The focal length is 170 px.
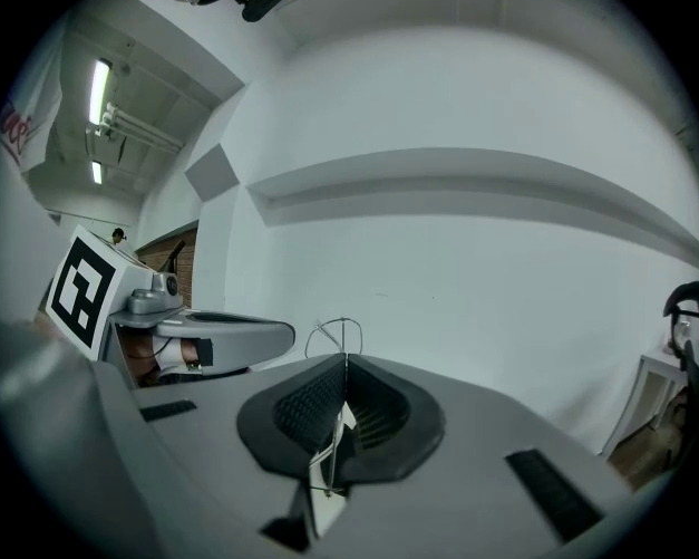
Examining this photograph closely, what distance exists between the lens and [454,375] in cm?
48.2

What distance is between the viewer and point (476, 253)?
0.47 meters

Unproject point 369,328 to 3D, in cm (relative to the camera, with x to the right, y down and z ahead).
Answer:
(7.2, 17.7, 59.2)

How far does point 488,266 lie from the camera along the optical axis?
0.46 m

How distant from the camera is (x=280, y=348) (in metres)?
0.12

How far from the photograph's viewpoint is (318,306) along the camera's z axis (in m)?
0.67

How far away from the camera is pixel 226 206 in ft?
2.06

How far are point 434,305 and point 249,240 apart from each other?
0.80 metres

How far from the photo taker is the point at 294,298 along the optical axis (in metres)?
0.71

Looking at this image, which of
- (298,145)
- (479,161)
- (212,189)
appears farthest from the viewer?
(212,189)

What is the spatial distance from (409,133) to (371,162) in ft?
0.50

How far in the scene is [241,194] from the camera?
0.62m

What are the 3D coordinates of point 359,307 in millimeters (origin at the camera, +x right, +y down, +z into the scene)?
(36, 102, 606)

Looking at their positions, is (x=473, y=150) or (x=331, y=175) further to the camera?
(x=331, y=175)

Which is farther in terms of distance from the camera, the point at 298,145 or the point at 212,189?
the point at 212,189

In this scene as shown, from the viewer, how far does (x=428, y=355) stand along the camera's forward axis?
20.36 inches

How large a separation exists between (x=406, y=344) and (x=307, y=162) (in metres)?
0.73

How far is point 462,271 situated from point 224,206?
100.4 cm

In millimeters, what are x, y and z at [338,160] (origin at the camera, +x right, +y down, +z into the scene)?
(-38, -391, 481)

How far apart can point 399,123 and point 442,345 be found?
744mm

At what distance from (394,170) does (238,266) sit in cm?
72.7

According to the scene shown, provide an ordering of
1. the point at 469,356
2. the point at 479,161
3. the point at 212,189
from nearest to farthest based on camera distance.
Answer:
the point at 479,161
the point at 469,356
the point at 212,189
